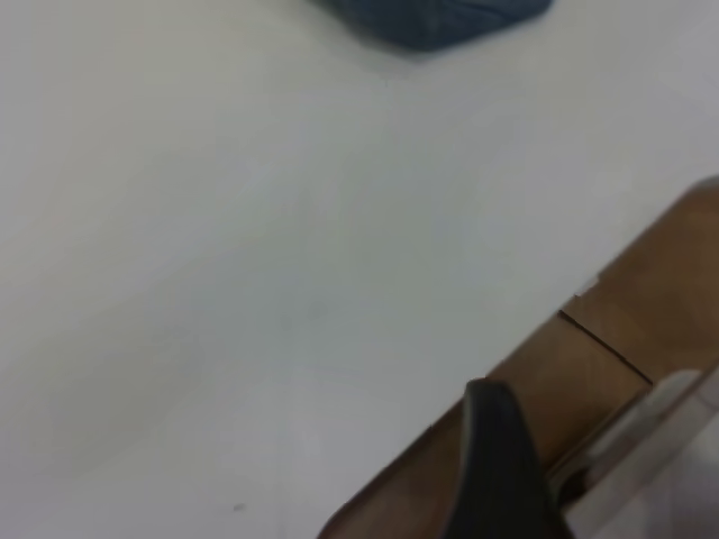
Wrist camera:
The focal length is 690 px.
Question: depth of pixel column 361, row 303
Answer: 41.6 cm

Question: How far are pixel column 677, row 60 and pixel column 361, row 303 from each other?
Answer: 28.9 cm

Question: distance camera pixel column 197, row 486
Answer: 37.7 cm

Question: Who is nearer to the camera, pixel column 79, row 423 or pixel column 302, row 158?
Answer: pixel column 79, row 423

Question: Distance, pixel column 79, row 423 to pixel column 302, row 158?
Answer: 20.5 cm

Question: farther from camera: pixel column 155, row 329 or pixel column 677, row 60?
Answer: pixel column 677, row 60

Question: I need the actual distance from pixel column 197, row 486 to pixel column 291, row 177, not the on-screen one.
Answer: 19.3 cm

